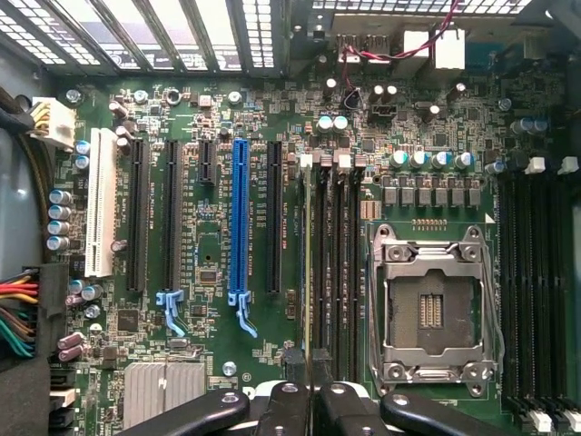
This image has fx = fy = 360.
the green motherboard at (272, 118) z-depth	22.3 cm
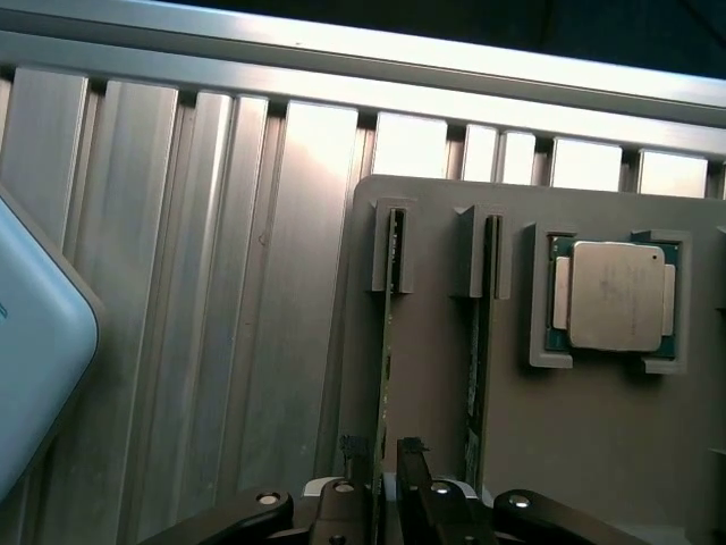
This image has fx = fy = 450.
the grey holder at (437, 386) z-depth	18.8 cm
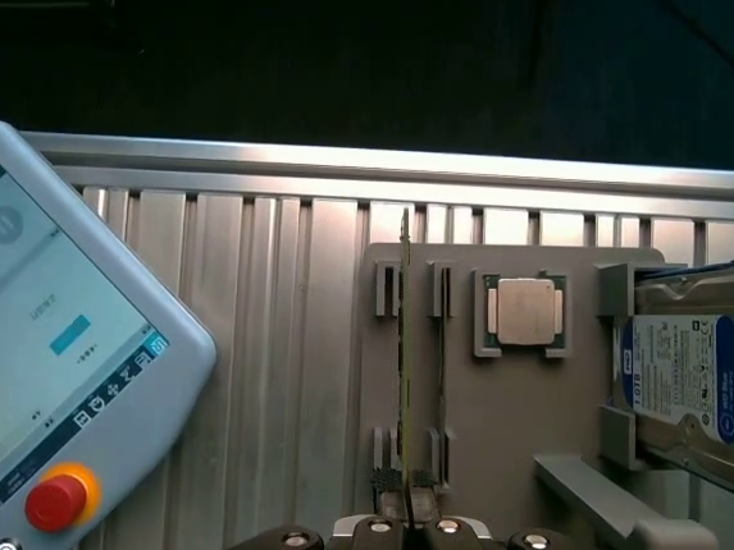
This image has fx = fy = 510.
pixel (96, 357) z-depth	30.9 cm
